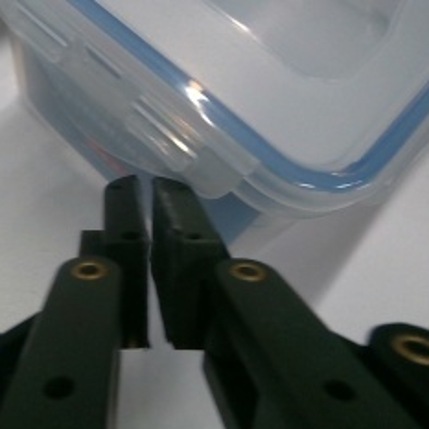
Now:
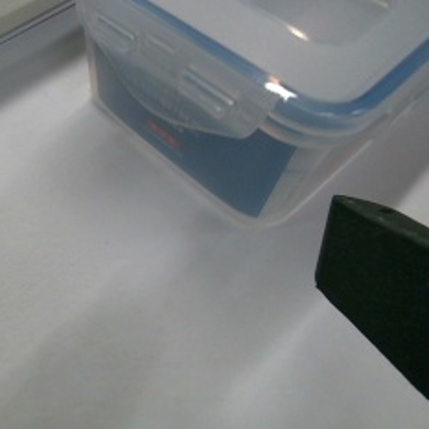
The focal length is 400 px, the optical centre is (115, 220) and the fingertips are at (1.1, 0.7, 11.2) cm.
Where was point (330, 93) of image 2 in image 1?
[315, 154]
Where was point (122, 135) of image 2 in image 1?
[55, 145]
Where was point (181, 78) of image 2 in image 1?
[129, 110]
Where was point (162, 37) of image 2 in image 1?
[105, 52]
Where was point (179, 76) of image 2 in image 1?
[126, 107]
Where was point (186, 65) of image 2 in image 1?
[136, 95]
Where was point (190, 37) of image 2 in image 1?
[142, 61]
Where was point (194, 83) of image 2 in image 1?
[145, 121]
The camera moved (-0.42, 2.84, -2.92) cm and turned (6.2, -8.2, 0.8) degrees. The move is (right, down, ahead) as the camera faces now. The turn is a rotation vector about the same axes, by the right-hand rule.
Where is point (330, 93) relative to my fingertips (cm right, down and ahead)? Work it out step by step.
In image 1: (315, 154)
Lens distortion: small
Corrected for the turn = (315, 154) rotated by (-6.2, 8.2, -0.8) degrees = (389, 191)
Parallax in y = 191 - 93 = 98 px
Pixels from centre = 191 - 220 = -29 px
Depth = (focal length * move down - pixels from centre * move ahead) / parallax = (400 * 2.84 - (-29) * (-2.92)) / 98 = (1136 - 84.68) / 98 = 1051.32 / 98 = 10.7 cm
Right of the camera = (x - centre x) * depth / focal length = (330 - 115) * 10.7 / 400 = 5.8 cm
Down from the camera = (y - centre y) * depth / focal length = (93 - 220) * 10.7 / 400 = -3.4 cm
From the fingertips = (right, down, depth) - fingertips = (5.8, -3.4, 10.7) - (1.1, 0.7, 11.2) = (4.7, -4.1, -0.5) cm
Between the fingers? no
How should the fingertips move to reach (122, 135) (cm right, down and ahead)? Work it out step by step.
In image 1: (55, 145)
Lens distortion: small
Corrected for the turn = (55, 145) rotated by (-6.2, 8.2, -0.8) degrees = (112, 190)
Parallax in y = 190 - 135 = 55 px
Pixels from centre = 190 - 220 = -30 px
Depth = (focal length * move down - pixels from centre * move ahead) / parallax = (400 * 2.84 - (-30) * (-2.92)) / 55 = (1136 - 87.6) / 55 = 1048.4 / 55 = 19.1 cm
Right of the camera = (x - centre x) * depth / focal length = (122 - 115) * 19.1 / 400 = 0.3 cm
Down from the camera = (y - centre y) * depth / focal length = (135 - 220) * 19.1 / 400 = -4.1 cm
From the fingertips = (right, down, depth) - fingertips = (0.3, -4.1, 19.1) - (1.1, 0.7, 11.2) = (-0.8, -4.8, 7.9) cm
Between the fingers? no
